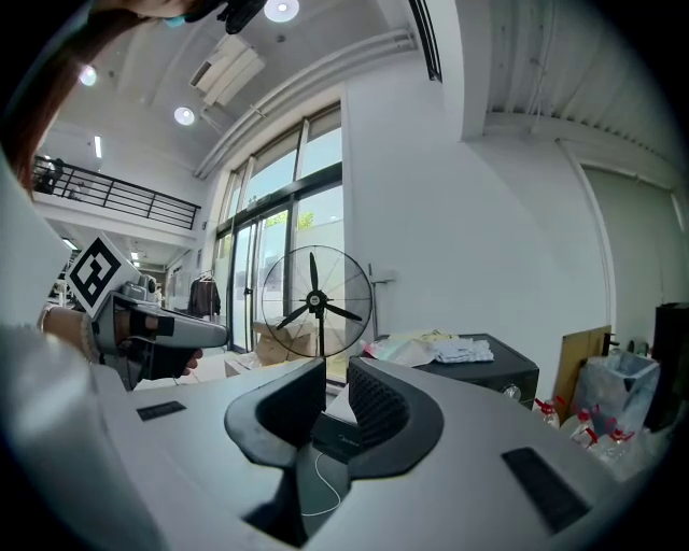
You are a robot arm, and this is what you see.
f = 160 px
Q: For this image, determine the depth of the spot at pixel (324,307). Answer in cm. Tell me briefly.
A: Around 109 centimeters.
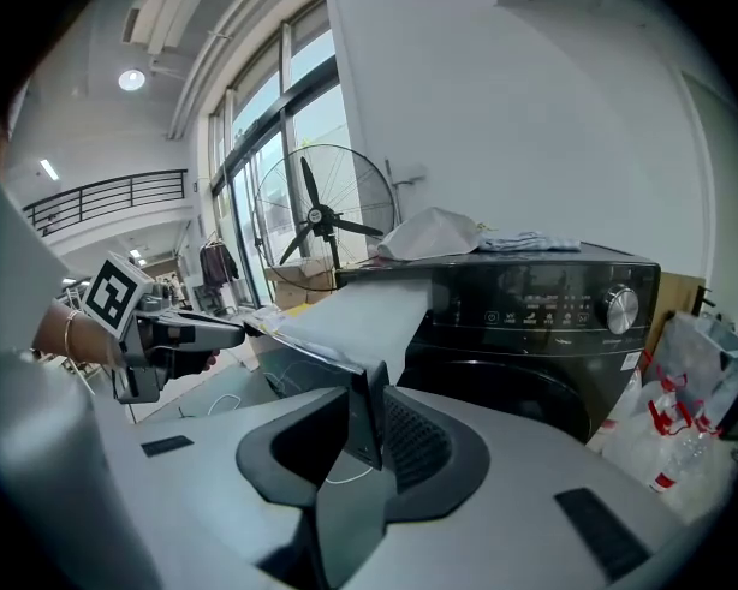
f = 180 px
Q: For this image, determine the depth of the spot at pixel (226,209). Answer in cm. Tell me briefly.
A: Around 252 centimeters.
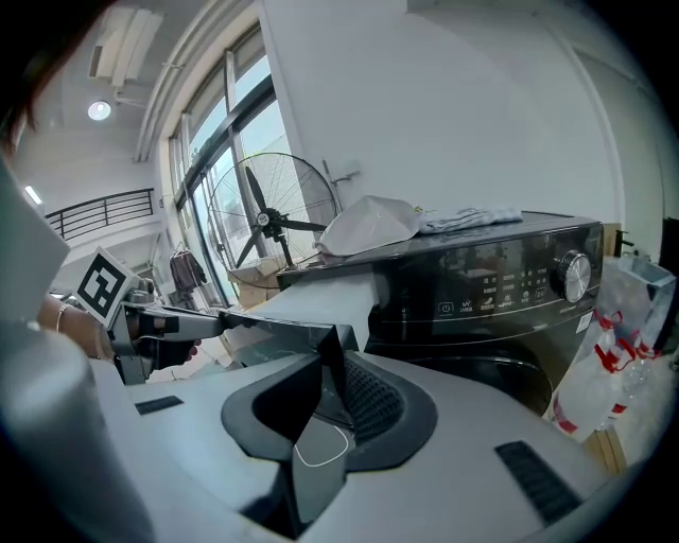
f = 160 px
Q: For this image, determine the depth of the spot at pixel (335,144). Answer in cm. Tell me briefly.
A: Around 80 centimeters.
